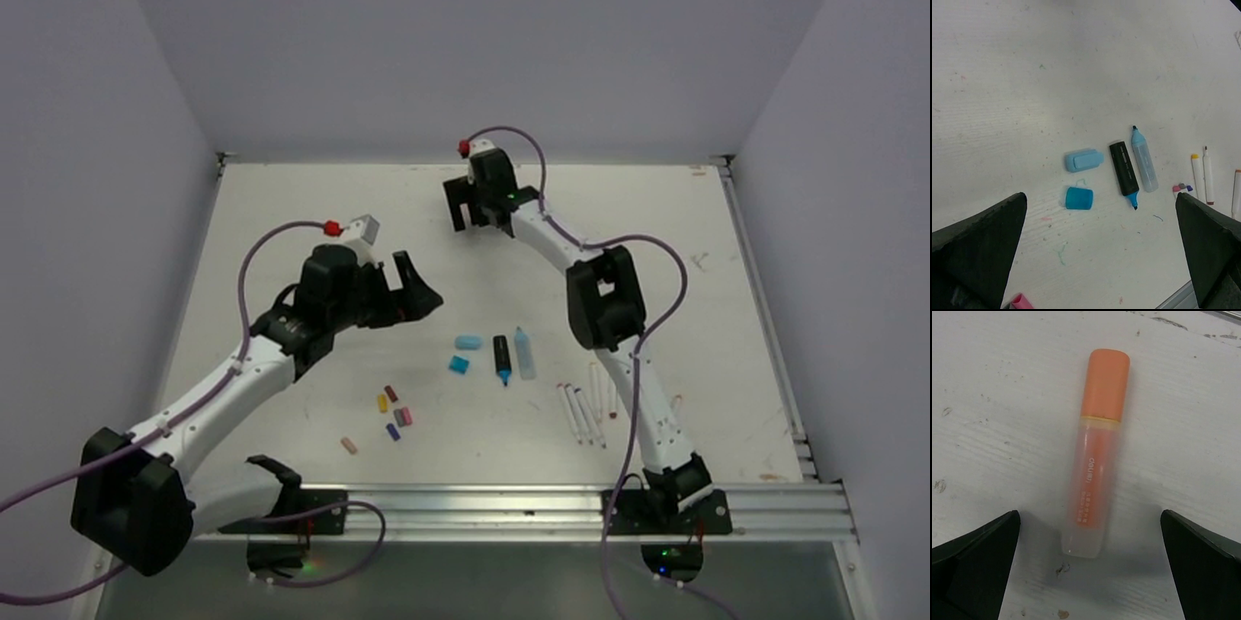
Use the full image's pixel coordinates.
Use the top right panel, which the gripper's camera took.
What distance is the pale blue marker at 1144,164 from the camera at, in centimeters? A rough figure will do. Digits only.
37
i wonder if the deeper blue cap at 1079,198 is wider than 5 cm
no
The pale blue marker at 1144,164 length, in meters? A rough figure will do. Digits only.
0.10
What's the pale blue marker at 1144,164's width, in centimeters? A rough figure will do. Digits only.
2
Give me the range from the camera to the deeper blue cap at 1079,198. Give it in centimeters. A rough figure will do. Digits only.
31
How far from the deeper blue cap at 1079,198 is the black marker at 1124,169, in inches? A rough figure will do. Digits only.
3
